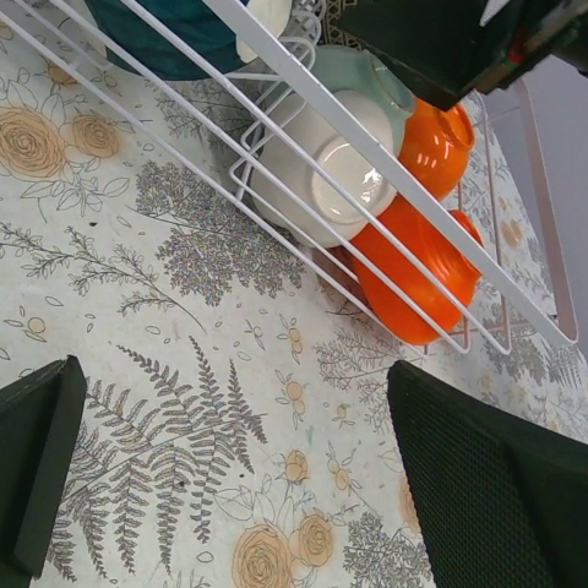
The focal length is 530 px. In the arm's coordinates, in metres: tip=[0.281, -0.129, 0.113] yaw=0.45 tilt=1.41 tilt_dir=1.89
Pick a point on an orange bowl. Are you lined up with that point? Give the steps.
Orange bowl: at (403, 221)
Going straight down, the gripper lands at: (74, 434)
Offset right in the image ~ 0.176 m
Offset up in the image ~ 0.157 m
Image right, in the arm's axes = (cos(yaw), sin(yaw)) = (cos(0.45), sin(0.45)) = (0.900, 0.435)
Image up, in the arm's axes = (-sin(yaw), cos(yaw)) = (-0.435, 0.900)
Move = offset right * image right + offset up * image up = 0.176 * (0.900, 0.435) + 0.157 * (-0.435, 0.900) = (0.090, 0.218) m
New position = tip + move = (0.281, -0.129) + (0.090, 0.218) = (0.371, 0.089) m
Length of the move = sqrt(0.090**2 + 0.218**2) = 0.236 m
Lined up (within 0.02 m)? 0.236 >= 0.02, so no
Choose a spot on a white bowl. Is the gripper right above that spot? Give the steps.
White bowl: at (310, 131)
Going straight down, the gripper lands at: (74, 434)
Offset right in the image ~ 0.080 m
Offset up in the image ~ 0.168 m
Image right, in the arm's axes = (cos(yaw), sin(yaw)) = (cos(0.45), sin(0.45)) = (0.900, 0.435)
Image up, in the arm's axes = (-sin(yaw), cos(yaw)) = (-0.435, 0.900)
Move = offset right * image right + offset up * image up = 0.080 * (0.900, 0.435) + 0.168 * (-0.435, 0.900) = (-0.001, 0.186) m
New position = tip + move = (0.281, -0.129) + (-0.001, 0.186) = (0.280, 0.057) m
Length of the move = sqrt((-0.001)**2 + 0.186**2) = 0.186 m
Lined up (within 0.02 m)? 0.186 >= 0.02, so no
